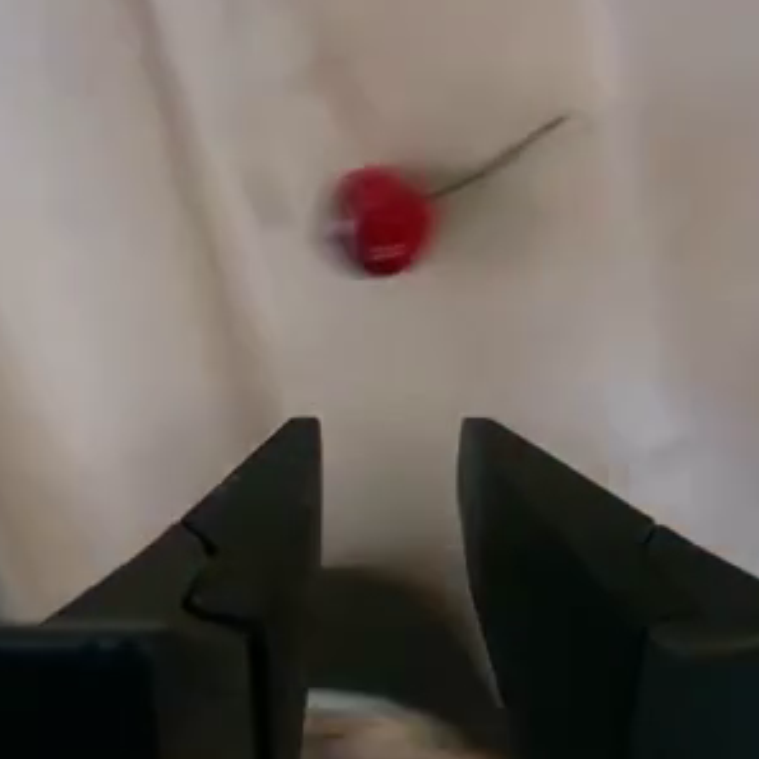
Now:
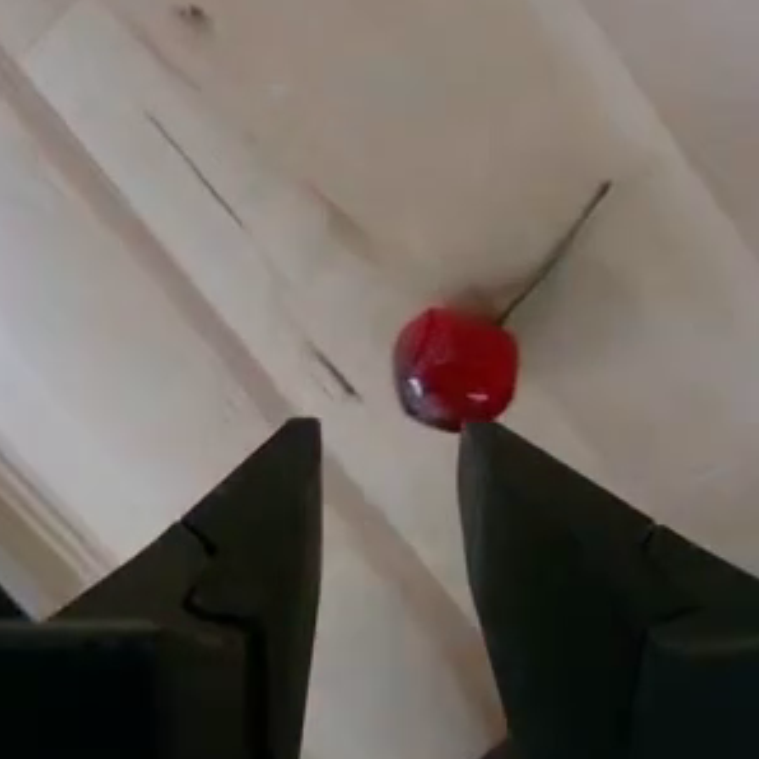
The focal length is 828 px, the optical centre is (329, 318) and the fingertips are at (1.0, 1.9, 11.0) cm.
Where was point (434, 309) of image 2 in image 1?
[376, 167]
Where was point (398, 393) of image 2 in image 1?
[326, 223]
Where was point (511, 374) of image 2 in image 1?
[421, 237]
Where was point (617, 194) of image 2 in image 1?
[567, 131]
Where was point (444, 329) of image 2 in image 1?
[380, 189]
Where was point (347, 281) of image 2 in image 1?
[312, 114]
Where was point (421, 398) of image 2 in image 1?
[342, 237]
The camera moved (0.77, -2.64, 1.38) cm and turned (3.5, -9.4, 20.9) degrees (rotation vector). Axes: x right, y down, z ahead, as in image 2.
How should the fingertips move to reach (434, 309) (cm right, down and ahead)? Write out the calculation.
Same point in image 1: (376, 167)
Lens distortion: small
Corrected for the turn = (376, 167) rotated by (-3.5, 9.4, -20.9) degrees = (462, 184)
Shift in y = 184 - 309 = -125 px
Pixels from centre = 184 - 318 = -134 px
Depth = (focal length · move down - pixels from centre · move ahead) / shift = (828 · (-2.64) - (-134) · 1.38) / (-125) = (-2185.92 - (-184.92)) / (-125) = -2001 / (-125) = 16.0 cm
Right of the camera = (x - centre x) · depth / focal length = (434 - 329) · 16.0 / 828 = 2.0 cm
Down from the camera = (y - centre y) · depth / focal length = (309 - 318) · 16.0 / 828 = -0.2 cm
Offset = (right, down, depth) - fingertips = (2.0, -0.2, 16.0) - (1.0, 1.9, 11.0) = (1.0, -2.1, 5.0) cm
Between the fingers? no
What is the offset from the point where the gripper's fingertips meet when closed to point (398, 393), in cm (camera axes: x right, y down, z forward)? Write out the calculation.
Same point in image 1: (326, 223)
Lens distortion: small
Corrected for the turn = (326, 223) rotated by (-3.5, 9.4, -20.9) degrees = (435, 255)
Shift in y = 255 - 393 = -138 px
Pixels from centre = 255 - 318 = -63 px
Depth = (focal length · move down - pixels from centre · move ahead) / shift = (828 · (-2.64) - (-63) · 1.38) / (-138) = (-2185.92 - (-86.94)) / (-138) = -2098.98 / (-138) = 15.2 cm
Right of the camera = (x - centre x) · depth / focal length = (398 - 329) · 15.2 / 828 = 1.3 cm
Down from the camera = (y - centre y) · depth / focal length = (393 - 318) · 15.2 / 828 = 1.4 cm
Offset = (right, down, depth) - fingertips = (1.3, 1.4, 15.2) - (1.0, 1.9, 11.0) = (0.3, -0.5, 4.2) cm
Between the fingers? no
